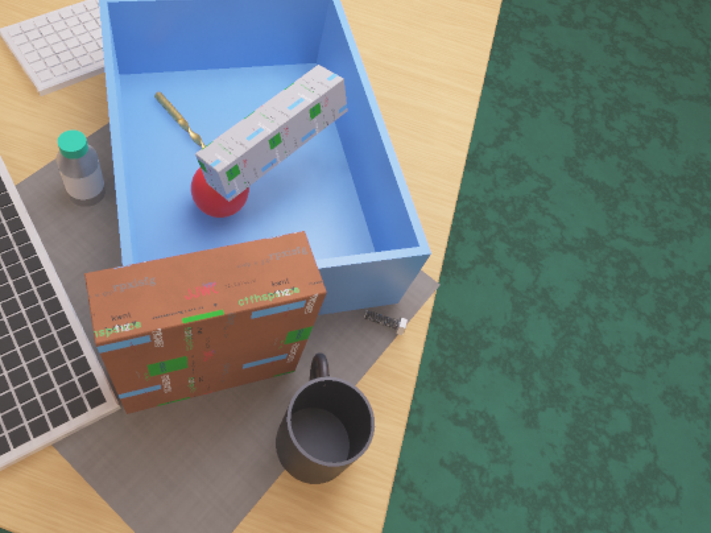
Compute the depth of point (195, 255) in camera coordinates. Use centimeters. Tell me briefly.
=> Its depth is about 46.6 cm.
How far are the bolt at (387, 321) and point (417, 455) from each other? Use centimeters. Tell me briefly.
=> I'd say 92.0 cm.
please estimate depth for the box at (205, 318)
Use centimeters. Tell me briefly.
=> Its depth is about 44.3 cm.
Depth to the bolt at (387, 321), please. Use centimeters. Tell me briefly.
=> I'd estimate 68.7 cm.
